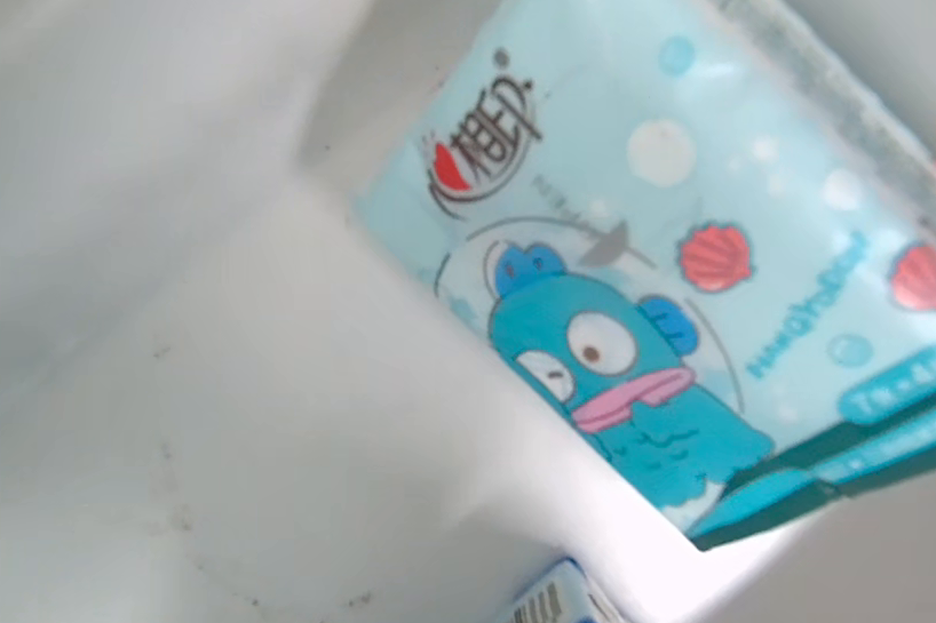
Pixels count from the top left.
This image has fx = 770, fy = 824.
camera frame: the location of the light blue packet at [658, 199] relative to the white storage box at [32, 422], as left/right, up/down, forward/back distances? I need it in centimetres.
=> right: 9.4 cm; up: 3.0 cm; back: 4.9 cm
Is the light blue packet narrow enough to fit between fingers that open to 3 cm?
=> no
